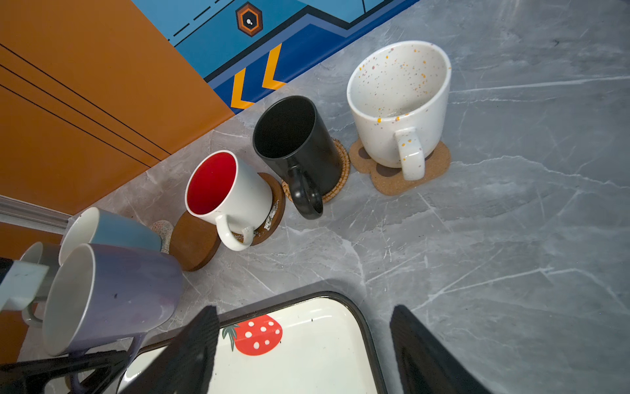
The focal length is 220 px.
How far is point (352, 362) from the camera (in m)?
0.212
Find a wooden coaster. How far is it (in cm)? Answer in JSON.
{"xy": [194, 242], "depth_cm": 35.9}
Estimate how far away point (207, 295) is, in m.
0.320
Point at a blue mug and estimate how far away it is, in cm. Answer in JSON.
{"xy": [122, 230], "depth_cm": 33.9}
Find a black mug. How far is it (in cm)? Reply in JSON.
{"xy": [307, 154], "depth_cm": 22.8}
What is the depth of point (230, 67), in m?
0.430
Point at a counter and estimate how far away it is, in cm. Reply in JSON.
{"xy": [494, 239], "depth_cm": 20.9}
